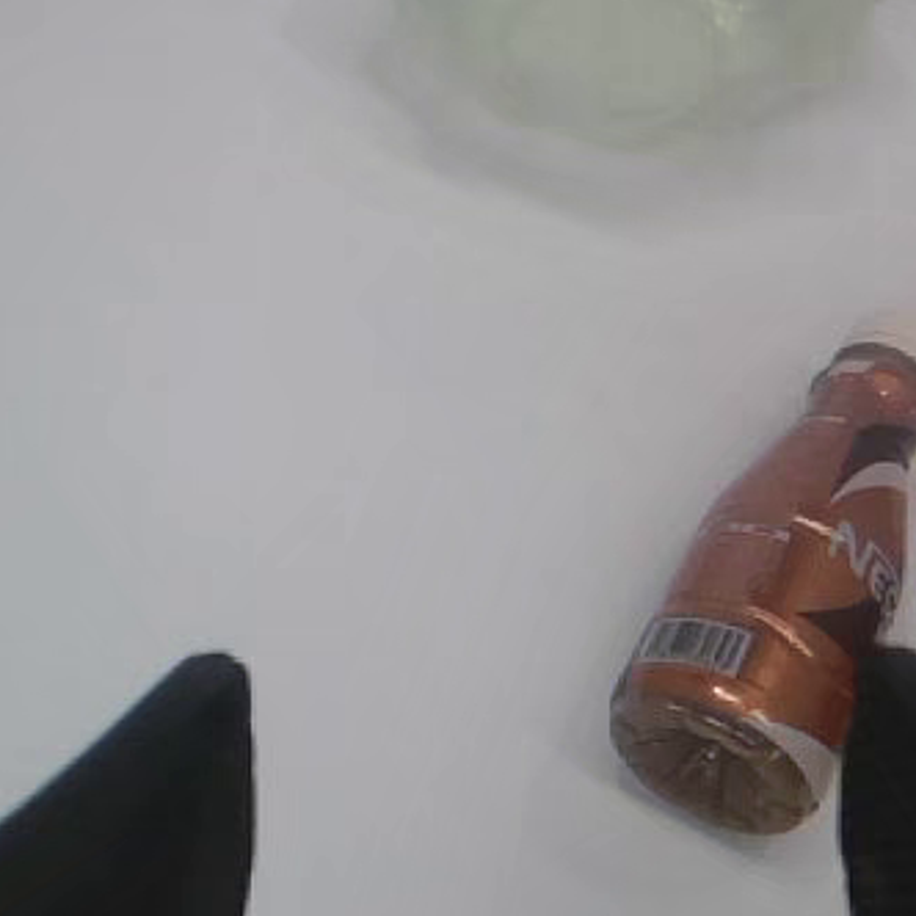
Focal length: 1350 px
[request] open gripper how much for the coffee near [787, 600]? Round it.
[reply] About 5 cm across.
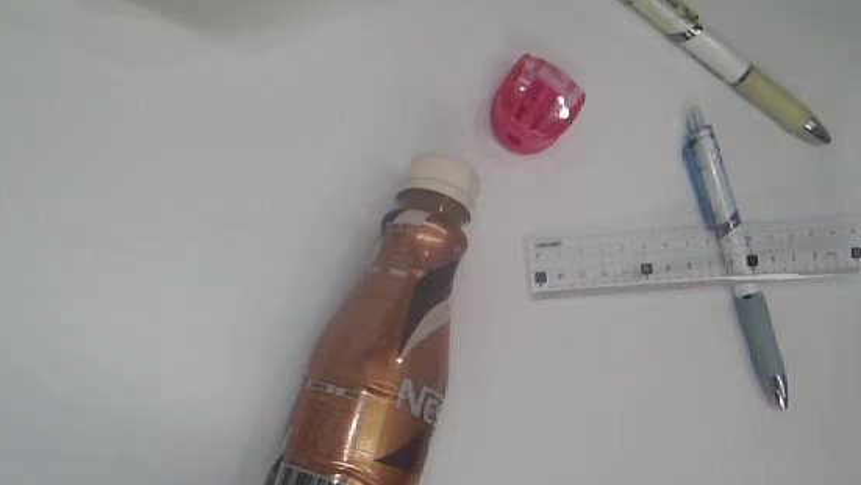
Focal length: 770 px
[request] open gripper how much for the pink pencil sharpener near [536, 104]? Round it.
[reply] About 4 cm across.
